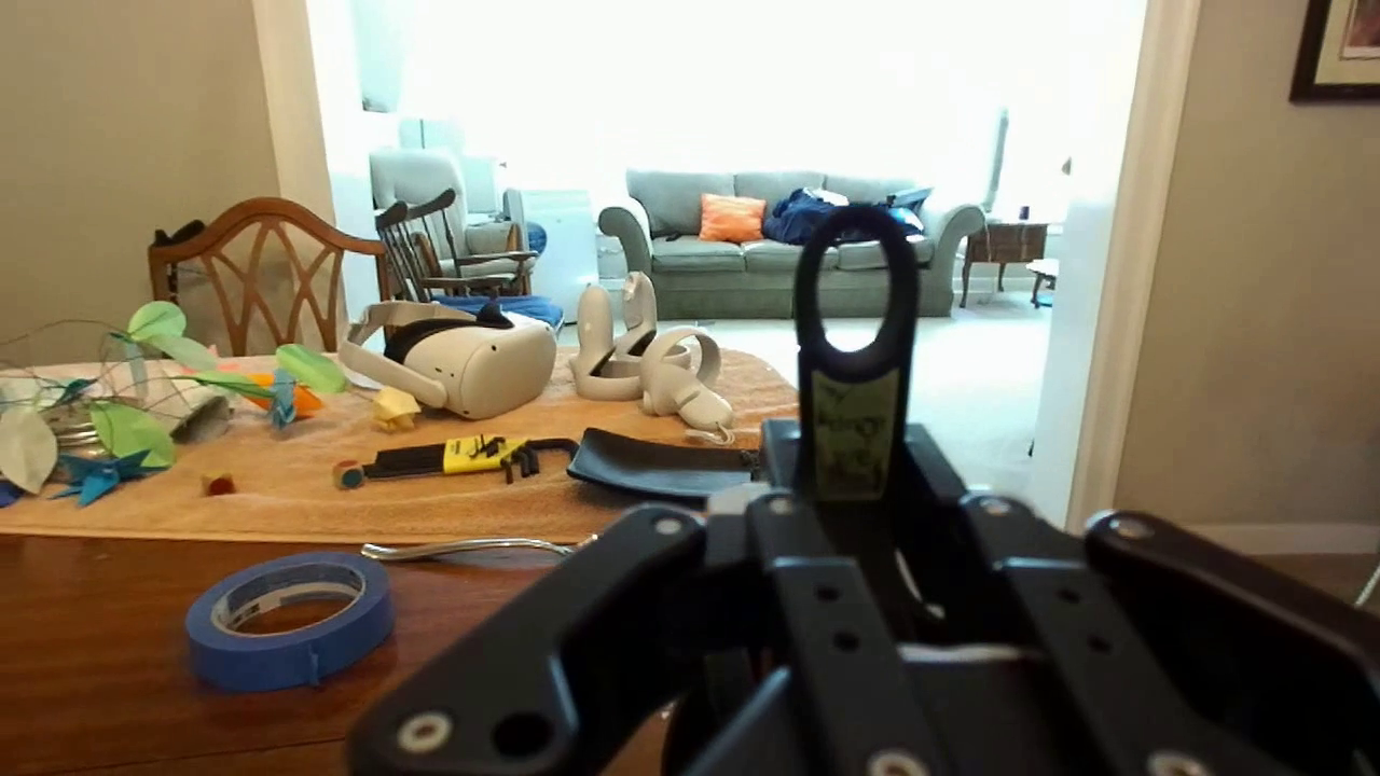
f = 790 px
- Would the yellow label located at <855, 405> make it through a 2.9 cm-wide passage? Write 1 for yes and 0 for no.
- 1
